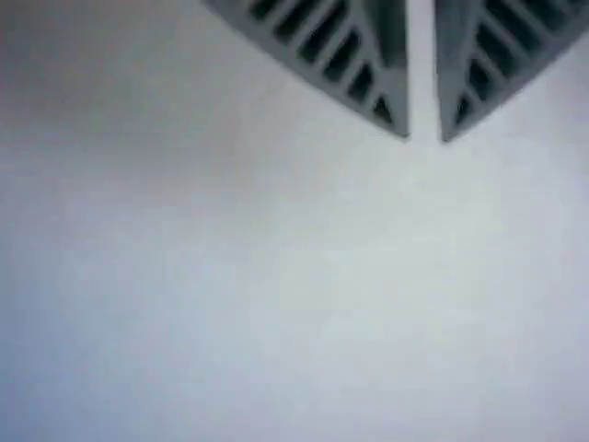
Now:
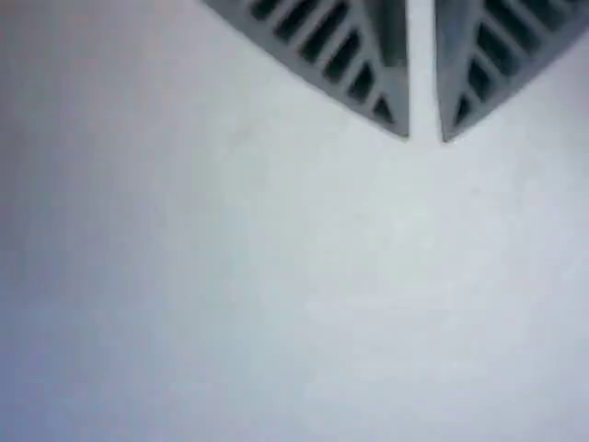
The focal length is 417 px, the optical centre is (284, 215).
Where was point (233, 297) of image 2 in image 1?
[231, 310]
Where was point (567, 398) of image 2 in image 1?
[541, 403]
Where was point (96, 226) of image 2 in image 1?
[105, 245]
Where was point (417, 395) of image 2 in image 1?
[401, 400]
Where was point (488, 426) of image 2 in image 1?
[467, 430]
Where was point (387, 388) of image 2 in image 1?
[374, 394]
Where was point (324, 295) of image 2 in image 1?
[315, 307]
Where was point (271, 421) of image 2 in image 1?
[266, 424]
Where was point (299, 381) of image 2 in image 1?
[292, 388]
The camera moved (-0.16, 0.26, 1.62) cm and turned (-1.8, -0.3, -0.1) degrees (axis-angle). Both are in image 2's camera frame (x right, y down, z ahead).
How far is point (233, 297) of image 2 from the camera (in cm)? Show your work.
Match in image 1: (231, 310)
Lens distortion: small
Without the rotation = (231, 310) rotated by (1.8, 0.3, 0.1) degrees = (233, 296)
Shift in y = 296 − 297 = -1 px, too small to triangulate
Estimated depth ≈ 17.6 cm
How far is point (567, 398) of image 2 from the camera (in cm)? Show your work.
Match in image 1: (541, 403)
Lens distortion: small
Without the rotation = (541, 403) rotated by (1.8, 0.3, 0.1) degrees = (540, 388)
Shift in x = 540 − 567 = -27 px
Pixels from centre = 540 − 284 = 256 px
Depth = (focal length × move right − pixels from centre × move ahead) ÷ shift = (417 × (-0.16) − 256 × 1.62) ÷ (-27) = (-66.72 − 414.72) ÷ (-27) = -481.44 ÷ (-27) = 17.8 cm
